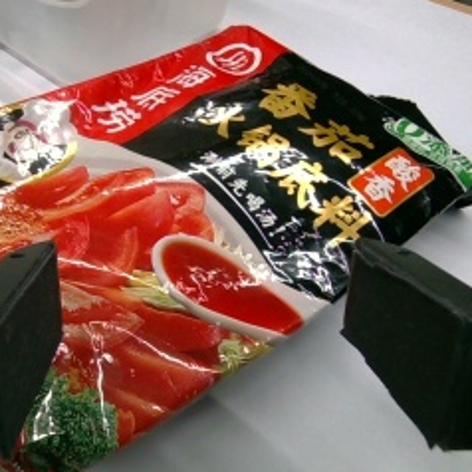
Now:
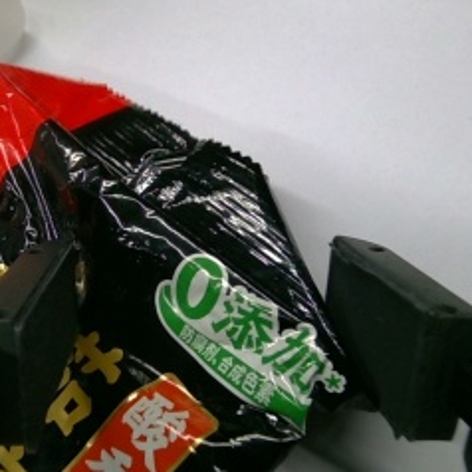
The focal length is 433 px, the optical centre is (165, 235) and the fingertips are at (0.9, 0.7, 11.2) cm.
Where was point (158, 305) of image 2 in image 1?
[386, 127]
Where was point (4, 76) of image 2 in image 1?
[256, 30]
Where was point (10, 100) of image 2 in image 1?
[262, 40]
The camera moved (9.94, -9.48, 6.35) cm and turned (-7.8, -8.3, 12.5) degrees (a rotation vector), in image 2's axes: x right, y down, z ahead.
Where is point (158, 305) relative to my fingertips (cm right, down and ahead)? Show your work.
Same point in image 1: (386, 127)
Lens distortion: small
Without the rotation = (386, 127) rotated by (7.8, 8.3, -12.5) degrees = (446, -12)
Shift in y = -12 - 305 = -317 px
Pixels from centre = -12 - 235 = -247 px
Depth = (focal length · move down - pixels from centre · move ahead) / shift = (433 · (-9.48) - (-247) · 6.35) / (-317) = (-4104.84 - (-1568.45)) / (-317) = -2536.39 / (-317) = 8.0 cm
Right of the camera = (x - centre x) · depth / focal length = (158 - 165) · 8.0 / 433 = -0.1 cm
Down from the camera = (y - centre y) · depth / focal length = (305 - 235) · 8.0 / 433 = 1.3 cm
Offset = (right, down, depth) - fingertips = (-0.1, 1.3, 8.0) - (0.9, 0.7, 11.2) = (-1.0, 0.6, -3.2) cm
Between the fingers? maybe
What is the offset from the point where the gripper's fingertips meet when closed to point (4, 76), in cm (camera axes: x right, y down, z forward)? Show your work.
Same point in image 1: (256, 30)
Lens distortion: small
Without the rotation = (256, 30) rotated by (7.8, 8.3, -12.5) degrees = (274, -81)
Shift in x = 274 - 4 = 270 px
Pixels from centre = 274 - 165 = 109 px
Depth = (focal length · move right - pixels from centre · move ahead) / shift = (433 · 9.94 - 109 · 6.35) / 270 = (4304.02 - 692.15) / 270 = 3611.87 / 270 = 13.4 cm
Right of the camera = (x - centre x) · depth / focal length = (4 - 165) · 13.4 / 433 = -5.0 cm
Down from the camera = (y - centre y) · depth / focal length = (76 - 235) · 13.4 / 433 = -4.9 cm
Offset = (right, down, depth) - fingertips = (-5.0, -4.9, 13.4) - (0.9, 0.7, 11.2) = (-5.9, -5.6, 2.2) cm
Between the fingers? no
